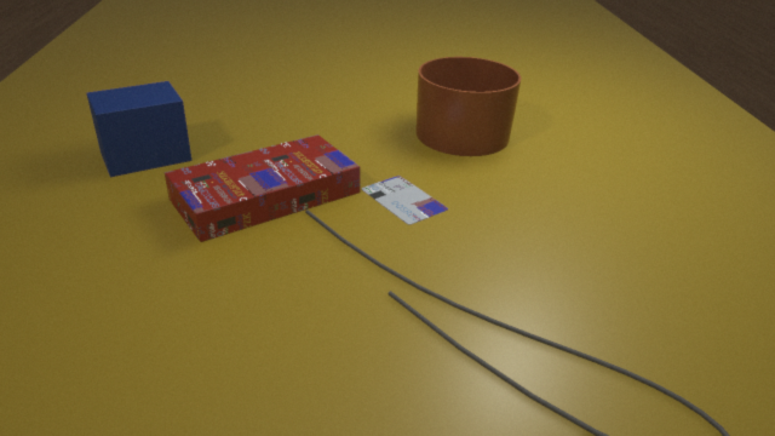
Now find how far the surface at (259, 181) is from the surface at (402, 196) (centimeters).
15.3
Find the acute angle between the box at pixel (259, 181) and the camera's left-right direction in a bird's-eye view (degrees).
35
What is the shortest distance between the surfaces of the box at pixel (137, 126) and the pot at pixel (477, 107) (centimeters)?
27.6
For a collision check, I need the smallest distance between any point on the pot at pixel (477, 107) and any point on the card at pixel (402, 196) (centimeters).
8.3
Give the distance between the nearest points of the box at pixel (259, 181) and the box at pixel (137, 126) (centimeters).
7.1
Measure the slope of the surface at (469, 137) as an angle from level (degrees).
88
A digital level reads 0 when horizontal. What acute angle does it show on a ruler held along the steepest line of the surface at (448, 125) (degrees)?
88
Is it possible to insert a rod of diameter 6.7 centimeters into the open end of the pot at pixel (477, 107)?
yes
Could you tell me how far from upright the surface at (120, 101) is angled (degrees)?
90
